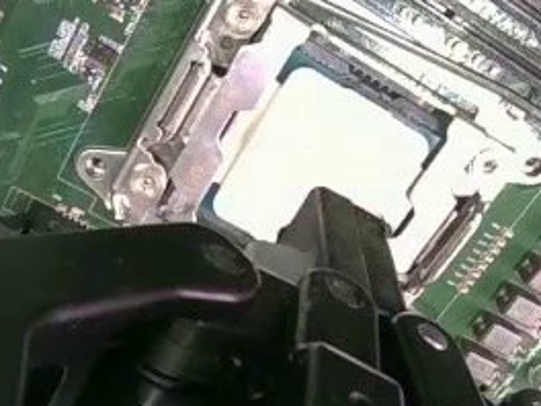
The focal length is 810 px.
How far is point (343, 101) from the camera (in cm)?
18.9
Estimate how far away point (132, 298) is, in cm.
9.5
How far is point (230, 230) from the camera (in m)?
0.21
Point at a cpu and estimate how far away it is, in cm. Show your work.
Pixel: (314, 138)
Edge pixels: (248, 131), (401, 218)
Size in the image = sqrt((401 - 248)^2 + (218 - 131)^2) = 176 px
Real size: about 4.4 cm
Depth = focal length * real size / size in the image = 810 * 4.4 / 176 = 20.3 cm
